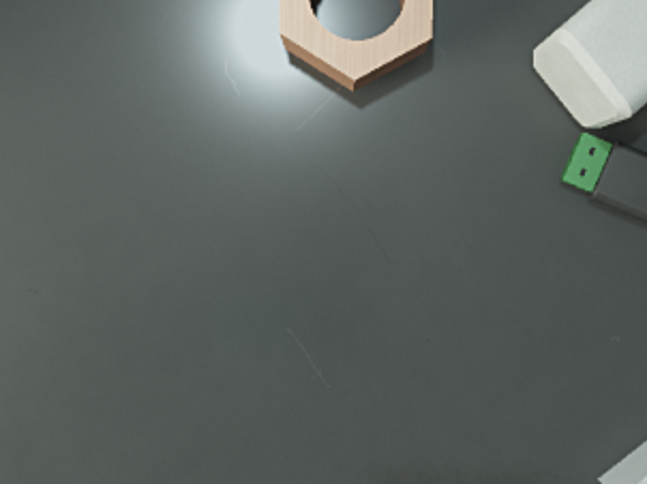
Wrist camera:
the charger seen at [635, 37] range from camera = 8.1 inches
Euclidean distance the charger seen at [635, 37] to the surface at [196, 463] = 6.4 inches
the surface at [37, 213] depth estimate = 9.7 inches
the surface at [322, 13] camera range = 9.6 inches
the surface at [78, 86] depth (from camera) = 9.6 inches
distance the surface at [322, 13] to the surface at [37, 213] = 3.8 inches
the surface at [159, 110] observed depth = 9.6 inches
the surface at [31, 260] z-depth = 9.7 inches
